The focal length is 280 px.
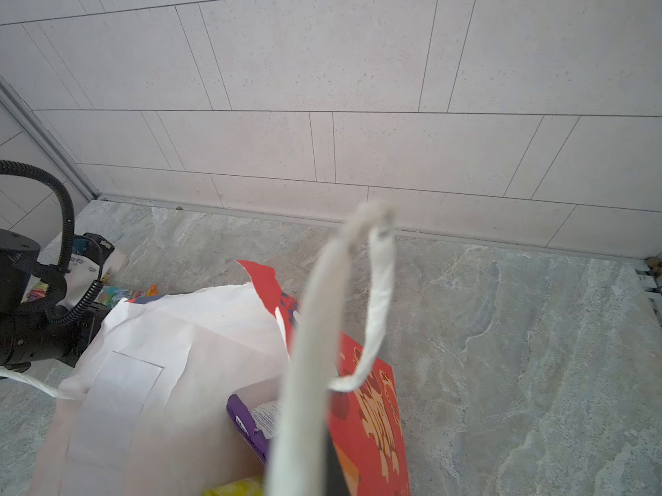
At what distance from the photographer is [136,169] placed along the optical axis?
0.619m

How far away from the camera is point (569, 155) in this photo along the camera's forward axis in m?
0.412

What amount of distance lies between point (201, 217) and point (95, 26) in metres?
0.323

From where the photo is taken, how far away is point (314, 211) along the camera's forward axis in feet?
1.938

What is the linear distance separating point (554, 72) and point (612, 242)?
0.979ft

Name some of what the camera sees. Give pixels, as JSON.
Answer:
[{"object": "cord handle", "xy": [378, 301]}]

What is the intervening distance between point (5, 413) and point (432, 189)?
0.751 m

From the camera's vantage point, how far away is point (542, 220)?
49.0cm

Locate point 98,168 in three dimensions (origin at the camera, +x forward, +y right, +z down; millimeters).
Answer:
(647, -574, -183)

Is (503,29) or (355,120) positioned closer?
(503,29)

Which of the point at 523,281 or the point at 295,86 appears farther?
the point at 523,281

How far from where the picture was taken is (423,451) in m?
0.325

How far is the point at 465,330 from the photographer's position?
0.416m

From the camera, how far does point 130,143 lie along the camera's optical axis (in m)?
0.565

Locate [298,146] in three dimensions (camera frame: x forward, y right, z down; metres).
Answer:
(0.491, -0.060, -0.162)

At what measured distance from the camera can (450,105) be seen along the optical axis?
15.73 inches

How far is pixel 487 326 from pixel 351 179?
0.308m
